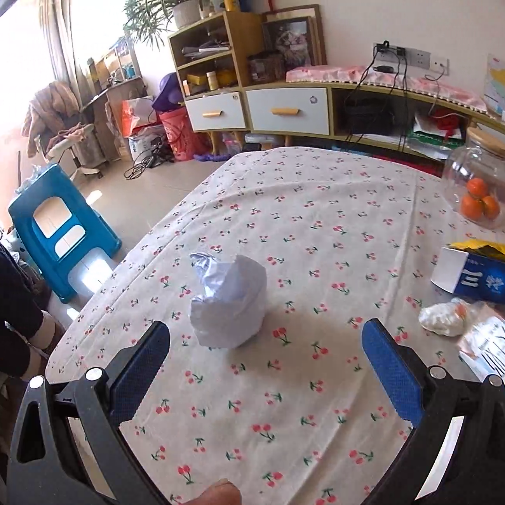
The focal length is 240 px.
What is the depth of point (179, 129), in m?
1.237
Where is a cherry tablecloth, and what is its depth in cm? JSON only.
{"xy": [310, 202], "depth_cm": 33.5}
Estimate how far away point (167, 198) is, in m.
1.139
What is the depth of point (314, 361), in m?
0.185
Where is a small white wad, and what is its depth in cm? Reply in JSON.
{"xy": [442, 317], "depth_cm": 16.2}
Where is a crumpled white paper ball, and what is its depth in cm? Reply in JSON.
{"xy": [228, 305], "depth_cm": 17.1}
